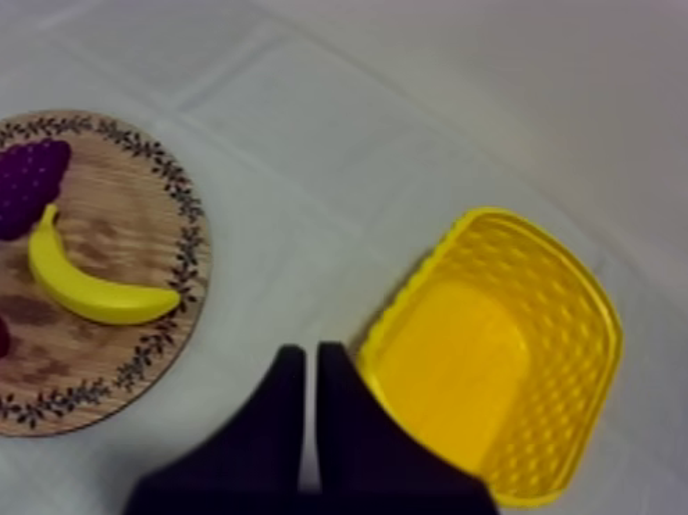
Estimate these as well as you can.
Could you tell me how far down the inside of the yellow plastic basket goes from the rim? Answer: 103 mm
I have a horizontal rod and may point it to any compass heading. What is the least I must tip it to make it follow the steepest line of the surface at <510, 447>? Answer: 72°
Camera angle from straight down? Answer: 31°
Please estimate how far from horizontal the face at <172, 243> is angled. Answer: 8°
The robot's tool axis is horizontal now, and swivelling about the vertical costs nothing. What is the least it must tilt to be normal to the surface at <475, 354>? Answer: 89°
